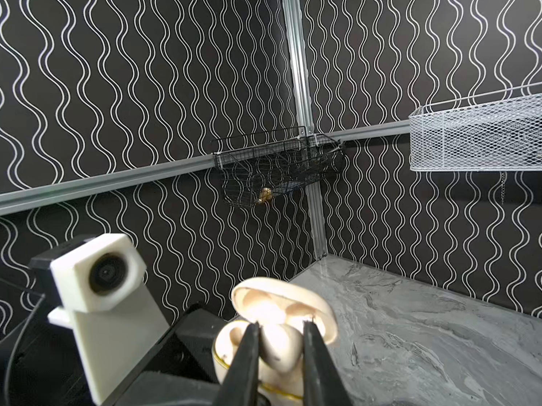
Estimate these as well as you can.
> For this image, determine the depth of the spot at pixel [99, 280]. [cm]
About 13.3 cm.
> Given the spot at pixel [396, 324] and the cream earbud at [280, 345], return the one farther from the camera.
The spot at pixel [396, 324].
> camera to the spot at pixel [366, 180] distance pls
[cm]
About 73.1 cm.
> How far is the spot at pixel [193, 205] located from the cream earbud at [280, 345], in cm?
About 56.0 cm.
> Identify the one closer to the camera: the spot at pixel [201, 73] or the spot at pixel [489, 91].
The spot at pixel [489, 91].
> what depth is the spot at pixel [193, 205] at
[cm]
About 61.5 cm.
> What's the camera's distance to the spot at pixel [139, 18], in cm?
About 50.3 cm.
